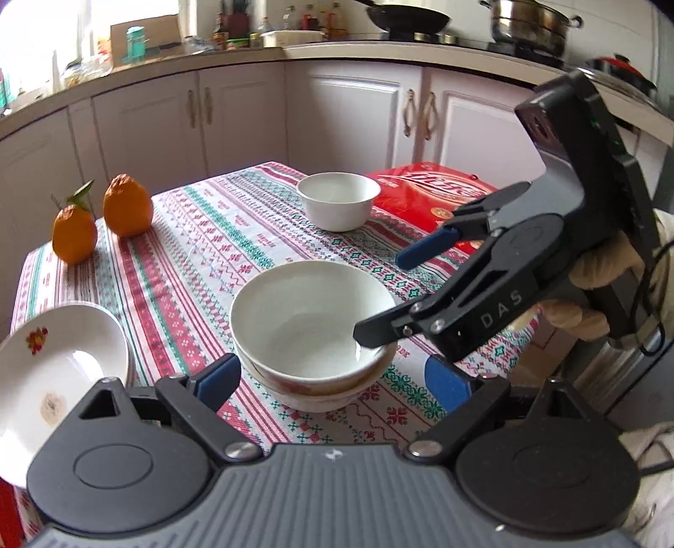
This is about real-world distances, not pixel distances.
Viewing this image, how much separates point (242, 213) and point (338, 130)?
73.5 centimetres

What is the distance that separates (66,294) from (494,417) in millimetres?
448

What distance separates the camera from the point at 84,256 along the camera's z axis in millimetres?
345

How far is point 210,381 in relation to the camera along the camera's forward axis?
0.349 ft

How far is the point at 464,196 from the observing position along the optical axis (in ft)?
1.87

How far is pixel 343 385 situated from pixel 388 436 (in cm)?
7.4

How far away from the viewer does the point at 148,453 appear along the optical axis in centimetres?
5.2

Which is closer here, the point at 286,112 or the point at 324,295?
the point at 324,295

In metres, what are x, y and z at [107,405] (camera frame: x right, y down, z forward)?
(-0.070, 0.038, 0.073)

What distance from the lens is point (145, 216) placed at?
15.49 inches

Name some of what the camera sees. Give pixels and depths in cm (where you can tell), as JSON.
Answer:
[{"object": "red box", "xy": [429, 194], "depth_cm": 55.6}, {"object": "small white bowl", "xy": [337, 202]}, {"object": "patterned tablecloth", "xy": [252, 235], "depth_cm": 40.5}]

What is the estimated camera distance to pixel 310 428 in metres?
0.21

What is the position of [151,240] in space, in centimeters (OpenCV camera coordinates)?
(-26.0, -6.2, 39.2)

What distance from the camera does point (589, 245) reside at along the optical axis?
0.364 feet

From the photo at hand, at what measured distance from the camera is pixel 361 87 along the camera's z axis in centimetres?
85.5

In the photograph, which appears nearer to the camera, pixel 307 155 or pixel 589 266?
pixel 589 266

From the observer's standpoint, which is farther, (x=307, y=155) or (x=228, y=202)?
(x=307, y=155)

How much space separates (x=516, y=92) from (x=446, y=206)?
15.45 inches
